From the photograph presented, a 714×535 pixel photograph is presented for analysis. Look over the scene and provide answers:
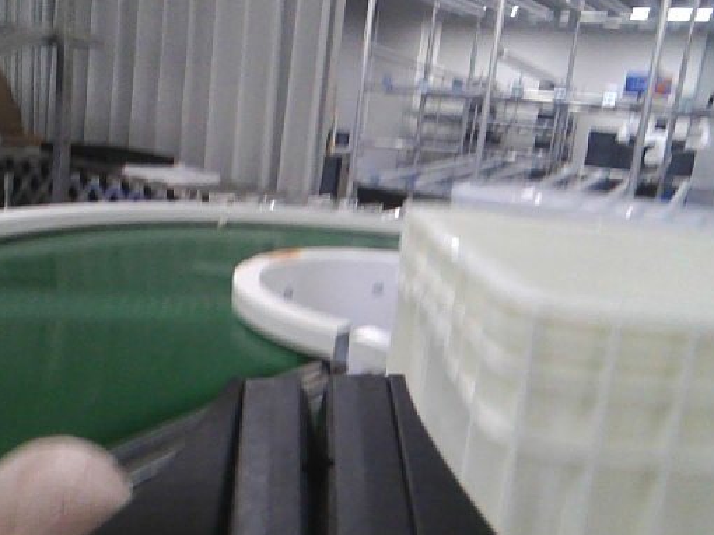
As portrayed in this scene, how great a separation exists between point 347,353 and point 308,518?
72.3cm

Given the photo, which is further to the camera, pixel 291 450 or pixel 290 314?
pixel 290 314

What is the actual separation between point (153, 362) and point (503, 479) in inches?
20.88

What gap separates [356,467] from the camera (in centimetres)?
9.2

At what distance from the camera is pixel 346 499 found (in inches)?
3.40

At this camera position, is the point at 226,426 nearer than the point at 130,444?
Yes

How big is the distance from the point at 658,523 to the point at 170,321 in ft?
2.269

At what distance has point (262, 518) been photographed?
0.084 m

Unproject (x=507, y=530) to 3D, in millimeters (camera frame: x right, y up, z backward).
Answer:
(55, -97, -265)

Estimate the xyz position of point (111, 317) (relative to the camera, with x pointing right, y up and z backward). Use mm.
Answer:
(-308, -62, -854)

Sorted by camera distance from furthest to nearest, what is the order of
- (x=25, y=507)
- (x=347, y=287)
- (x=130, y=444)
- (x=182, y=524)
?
(x=347, y=287)
(x=130, y=444)
(x=25, y=507)
(x=182, y=524)

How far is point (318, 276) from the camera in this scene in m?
1.167

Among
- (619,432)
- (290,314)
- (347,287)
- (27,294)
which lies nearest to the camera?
(619,432)

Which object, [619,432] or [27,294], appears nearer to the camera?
[619,432]

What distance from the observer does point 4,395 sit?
2.008 ft

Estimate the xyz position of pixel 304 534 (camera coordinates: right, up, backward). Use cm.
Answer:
(-0.6, -3.1, -8.2)

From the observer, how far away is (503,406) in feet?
0.868

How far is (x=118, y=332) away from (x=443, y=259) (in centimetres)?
53.3

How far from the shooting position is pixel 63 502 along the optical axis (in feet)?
1.196

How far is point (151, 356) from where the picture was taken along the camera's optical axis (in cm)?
73.5

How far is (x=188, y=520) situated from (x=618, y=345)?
0.650 ft

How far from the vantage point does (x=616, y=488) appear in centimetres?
25.8

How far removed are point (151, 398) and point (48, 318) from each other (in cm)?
27.2
